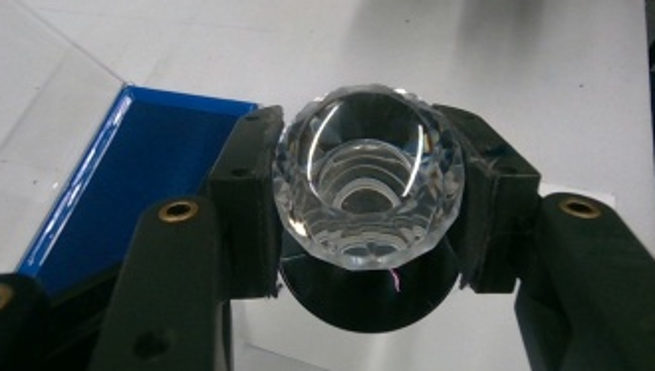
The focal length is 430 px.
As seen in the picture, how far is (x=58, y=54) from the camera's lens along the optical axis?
287 mm

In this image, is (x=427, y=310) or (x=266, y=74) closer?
(x=427, y=310)

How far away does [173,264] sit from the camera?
0.07 metres

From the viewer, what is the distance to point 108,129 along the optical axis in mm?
229

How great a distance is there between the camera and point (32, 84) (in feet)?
0.91

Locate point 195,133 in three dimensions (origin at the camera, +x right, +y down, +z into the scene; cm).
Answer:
(-6.9, -2.7, 22.3)

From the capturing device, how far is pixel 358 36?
0.26m

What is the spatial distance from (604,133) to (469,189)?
161 millimetres

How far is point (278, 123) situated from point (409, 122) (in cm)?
3.2

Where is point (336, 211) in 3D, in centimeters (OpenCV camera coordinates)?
(0.2, 0.5, 9.2)

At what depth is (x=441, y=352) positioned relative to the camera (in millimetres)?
176

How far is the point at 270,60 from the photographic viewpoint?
0.844 feet

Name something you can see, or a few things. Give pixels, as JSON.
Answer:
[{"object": "faceted clear crystal knob", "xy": [364, 179]}]

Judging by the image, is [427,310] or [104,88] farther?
[104,88]

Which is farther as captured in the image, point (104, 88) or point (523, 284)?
point (104, 88)

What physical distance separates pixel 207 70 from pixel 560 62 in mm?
203

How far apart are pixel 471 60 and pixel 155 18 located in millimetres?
209

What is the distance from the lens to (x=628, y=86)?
0.711 ft
